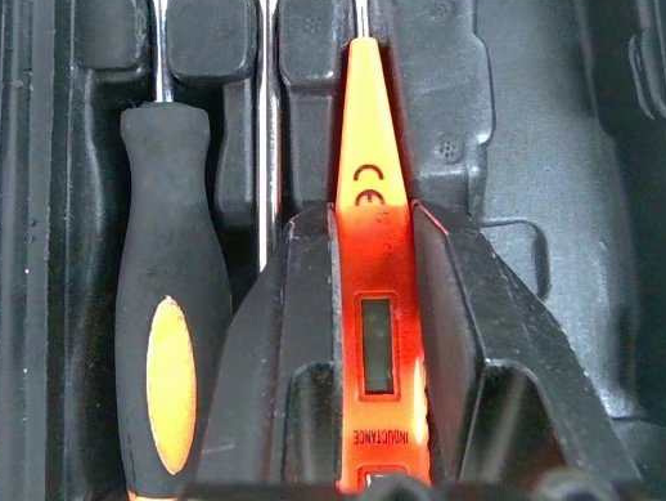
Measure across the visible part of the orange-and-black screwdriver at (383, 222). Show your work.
Actual size ≈ 1.4 cm
Edge pixels: (337, 223), (410, 222)
Size in the image = √((410 − 337)² + (223 − 222)²) = 73 px
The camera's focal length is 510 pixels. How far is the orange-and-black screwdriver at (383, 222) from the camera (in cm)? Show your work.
Depth = focal length × actual size ÷ size in the image = 510 × 1.4 ÷ 73 = 9.8 cm
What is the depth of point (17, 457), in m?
0.094
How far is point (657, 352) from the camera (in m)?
0.109
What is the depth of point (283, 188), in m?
0.108
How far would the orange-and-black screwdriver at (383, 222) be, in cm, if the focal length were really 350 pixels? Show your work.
Depth = focal length × actual size ÷ size in the image = 350 × 1.4 ÷ 73 = 6.7 cm
